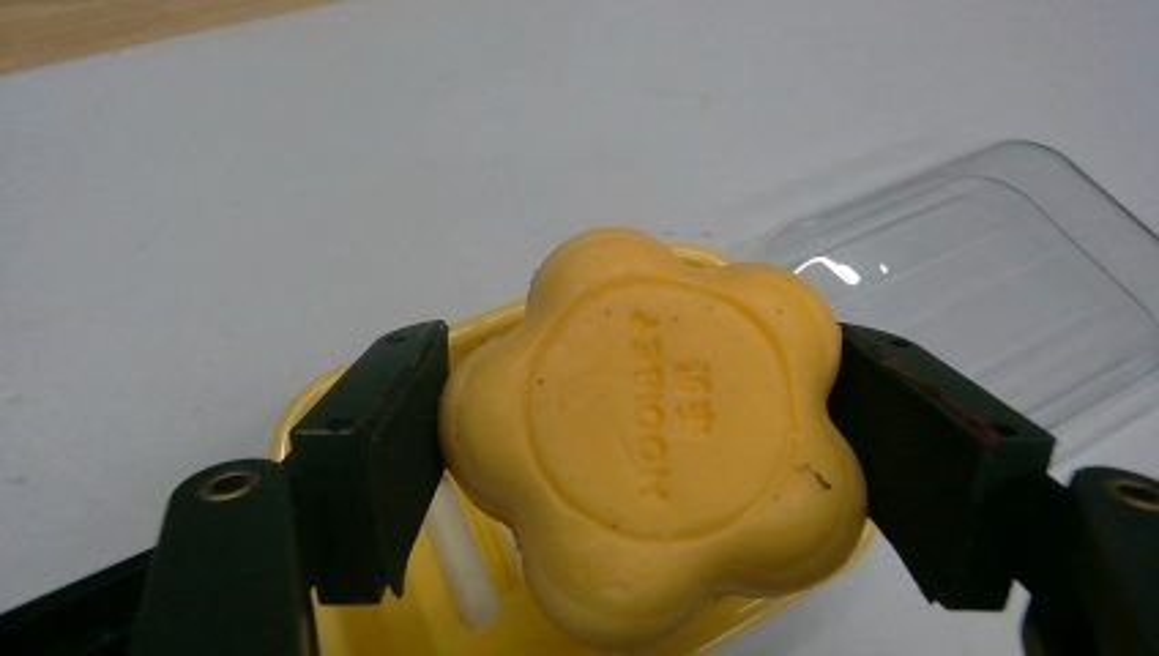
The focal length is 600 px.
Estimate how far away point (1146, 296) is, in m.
0.21
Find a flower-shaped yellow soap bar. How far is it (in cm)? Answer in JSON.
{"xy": [641, 441], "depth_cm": 7.5}
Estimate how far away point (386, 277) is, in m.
0.20
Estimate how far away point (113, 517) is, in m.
0.16
